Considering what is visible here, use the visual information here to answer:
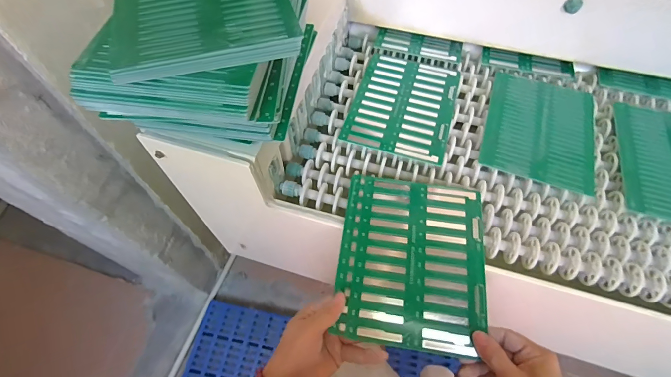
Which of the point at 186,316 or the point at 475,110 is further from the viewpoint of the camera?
the point at 186,316

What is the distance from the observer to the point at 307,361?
0.36 metres

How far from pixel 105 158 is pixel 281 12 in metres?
0.56

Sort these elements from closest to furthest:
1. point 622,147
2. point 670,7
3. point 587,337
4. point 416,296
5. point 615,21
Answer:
point 416,296 < point 622,147 < point 670,7 < point 615,21 < point 587,337

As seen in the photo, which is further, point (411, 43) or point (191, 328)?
point (191, 328)

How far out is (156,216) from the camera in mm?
904

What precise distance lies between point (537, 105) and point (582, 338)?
40.52 inches

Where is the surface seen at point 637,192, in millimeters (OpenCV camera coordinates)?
(421, 6, 474)

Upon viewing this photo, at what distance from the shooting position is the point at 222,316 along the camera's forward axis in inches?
51.71

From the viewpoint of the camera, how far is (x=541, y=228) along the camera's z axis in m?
0.47

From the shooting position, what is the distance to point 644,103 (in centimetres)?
57.7

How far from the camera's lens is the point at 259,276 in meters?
1.38

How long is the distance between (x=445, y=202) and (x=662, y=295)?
28.4cm

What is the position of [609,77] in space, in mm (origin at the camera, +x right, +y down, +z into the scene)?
(483, -196, 598)

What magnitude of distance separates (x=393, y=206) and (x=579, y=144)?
31.5 centimetres

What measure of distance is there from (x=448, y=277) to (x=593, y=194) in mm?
257

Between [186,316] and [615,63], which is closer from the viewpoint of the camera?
[615,63]

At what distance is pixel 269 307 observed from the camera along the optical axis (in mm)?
1346

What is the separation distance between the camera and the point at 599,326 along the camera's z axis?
1.12 m

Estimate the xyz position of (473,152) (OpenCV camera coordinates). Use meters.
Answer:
(0.214, -0.056, 0.527)

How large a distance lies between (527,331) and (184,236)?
1.27 meters

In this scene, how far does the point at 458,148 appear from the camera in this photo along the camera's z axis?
0.53m

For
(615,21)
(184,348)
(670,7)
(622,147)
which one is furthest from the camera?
(184,348)
